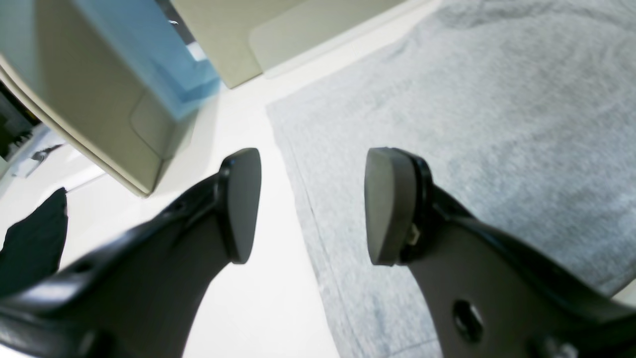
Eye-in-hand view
[request] Checking: how far is point (280, 103) from the cloth at (471, 109)? A rough figure will do.
[reply] 34 cm
[request] The cloth at (471, 109) or point (573, 138): which one is farther away from the camera?
[reply] The cloth at (471, 109)
[request] How big is the depth gap between point (280, 103) and point (623, 282)? A rough figure will do.
[reply] 35 cm
[request] Tell me how far into the scene point (391, 16) sits, measured from the camera. A rough figure will do.
[reply] 61 cm
[request] I'd like the distance from the camera to point (212, 143). A rough figure will do.
[reply] 52 cm
[request] Is point (604, 42) in front of point (587, 143), as seen from the camera? Answer yes or no.
[reply] No
